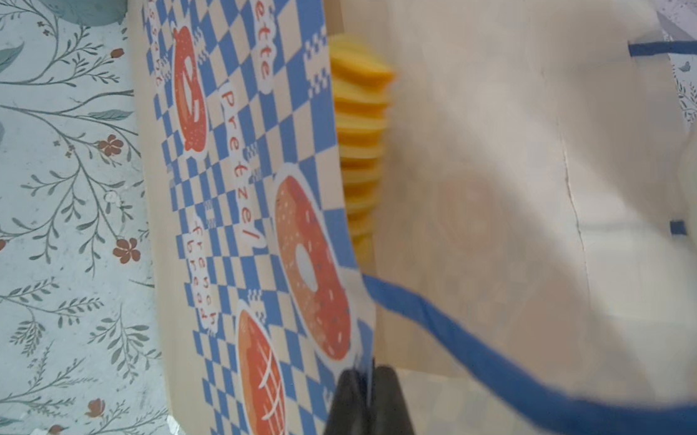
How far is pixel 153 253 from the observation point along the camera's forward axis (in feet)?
1.079

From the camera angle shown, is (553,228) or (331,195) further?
(553,228)

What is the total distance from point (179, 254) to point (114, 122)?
163mm

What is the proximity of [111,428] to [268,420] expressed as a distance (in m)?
0.253

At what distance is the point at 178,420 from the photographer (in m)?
0.323

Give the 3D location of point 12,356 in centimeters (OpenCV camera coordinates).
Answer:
(-23.4, 8.8, 32.3)

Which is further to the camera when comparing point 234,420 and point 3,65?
point 3,65

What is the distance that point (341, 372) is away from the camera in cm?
10.1

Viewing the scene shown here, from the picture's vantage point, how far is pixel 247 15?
103 millimetres

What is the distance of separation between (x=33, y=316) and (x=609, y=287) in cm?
36.8

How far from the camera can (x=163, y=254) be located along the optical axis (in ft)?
0.943

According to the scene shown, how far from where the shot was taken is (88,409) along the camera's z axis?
13.38 inches

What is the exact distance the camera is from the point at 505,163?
0.661 ft

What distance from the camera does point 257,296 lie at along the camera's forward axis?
0.469 feet

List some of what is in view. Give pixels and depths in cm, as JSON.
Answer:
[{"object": "tall cream paper bag", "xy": [488, 107], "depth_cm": 20.1}]

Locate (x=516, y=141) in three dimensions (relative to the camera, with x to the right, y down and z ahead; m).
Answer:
(0.081, -0.035, 0.194)

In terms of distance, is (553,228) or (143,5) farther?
(143,5)

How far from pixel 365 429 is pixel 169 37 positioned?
16.8cm
